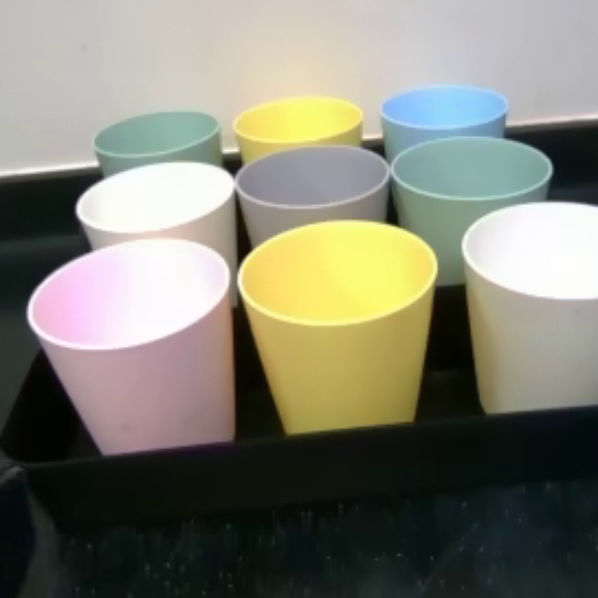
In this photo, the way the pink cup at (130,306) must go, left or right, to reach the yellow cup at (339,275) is right.
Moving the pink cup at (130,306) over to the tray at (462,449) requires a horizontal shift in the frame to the right.
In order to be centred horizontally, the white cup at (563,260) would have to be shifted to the left.
